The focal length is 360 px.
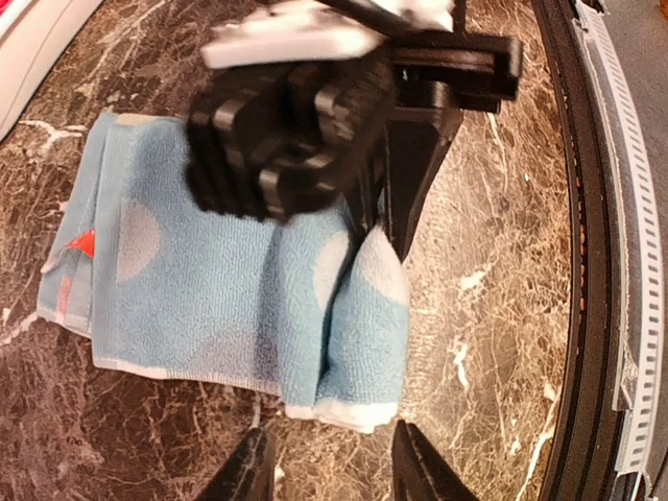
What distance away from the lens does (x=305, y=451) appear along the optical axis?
0.165 metres

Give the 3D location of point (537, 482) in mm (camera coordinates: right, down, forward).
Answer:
(138, 150, 171)

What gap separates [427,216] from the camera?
0.663ft

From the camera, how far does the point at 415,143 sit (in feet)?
0.394

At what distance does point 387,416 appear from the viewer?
13.7 cm

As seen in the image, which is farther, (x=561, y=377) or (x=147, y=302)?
(x=561, y=377)

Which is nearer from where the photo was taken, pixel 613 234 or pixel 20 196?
pixel 20 196

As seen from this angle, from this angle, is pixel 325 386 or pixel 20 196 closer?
pixel 325 386

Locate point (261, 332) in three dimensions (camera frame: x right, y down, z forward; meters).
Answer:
(-0.029, 0.037, 0.160)

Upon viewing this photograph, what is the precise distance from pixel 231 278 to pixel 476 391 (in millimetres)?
148

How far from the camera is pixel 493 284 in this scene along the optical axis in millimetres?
198

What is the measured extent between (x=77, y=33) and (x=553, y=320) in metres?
0.418

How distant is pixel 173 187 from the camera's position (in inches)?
6.57

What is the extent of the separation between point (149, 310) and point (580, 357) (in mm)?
265

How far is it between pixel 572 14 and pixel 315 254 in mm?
441

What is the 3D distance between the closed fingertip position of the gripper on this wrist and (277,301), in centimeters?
7.5

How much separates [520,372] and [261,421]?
6.01 inches

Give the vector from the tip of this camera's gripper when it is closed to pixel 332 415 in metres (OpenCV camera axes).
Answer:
(0.001, 0.014, 0.046)

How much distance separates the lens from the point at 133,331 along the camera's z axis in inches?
6.14

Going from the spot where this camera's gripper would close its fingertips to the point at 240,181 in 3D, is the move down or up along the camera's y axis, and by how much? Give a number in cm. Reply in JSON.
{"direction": "up", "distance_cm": 6.6}

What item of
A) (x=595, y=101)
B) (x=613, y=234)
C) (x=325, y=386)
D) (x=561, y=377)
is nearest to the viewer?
(x=325, y=386)

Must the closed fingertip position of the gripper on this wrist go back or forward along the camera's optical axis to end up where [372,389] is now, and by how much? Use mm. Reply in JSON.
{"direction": "forward", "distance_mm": 44}

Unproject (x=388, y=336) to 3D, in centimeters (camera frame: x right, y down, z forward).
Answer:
(2.6, 3.5, 14.3)

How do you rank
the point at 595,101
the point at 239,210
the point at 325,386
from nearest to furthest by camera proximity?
1. the point at 239,210
2. the point at 325,386
3. the point at 595,101

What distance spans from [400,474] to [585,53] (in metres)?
0.416

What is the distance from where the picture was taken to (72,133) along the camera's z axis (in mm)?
189

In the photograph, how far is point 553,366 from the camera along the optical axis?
190 millimetres
